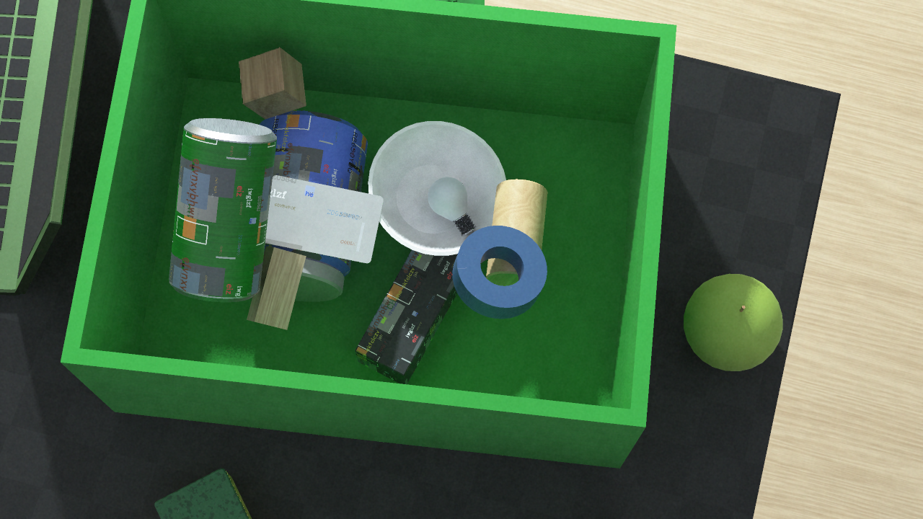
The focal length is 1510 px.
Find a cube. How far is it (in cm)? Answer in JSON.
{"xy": [272, 83], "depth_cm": 114.1}
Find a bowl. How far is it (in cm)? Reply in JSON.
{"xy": [417, 172], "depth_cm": 119.2}
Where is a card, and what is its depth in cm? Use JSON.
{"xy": [323, 219], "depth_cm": 114.0}
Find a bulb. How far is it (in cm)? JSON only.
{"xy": [451, 202], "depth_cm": 115.4}
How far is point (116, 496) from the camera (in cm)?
117.0
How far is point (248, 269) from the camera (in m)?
1.077
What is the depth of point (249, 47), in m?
1.200
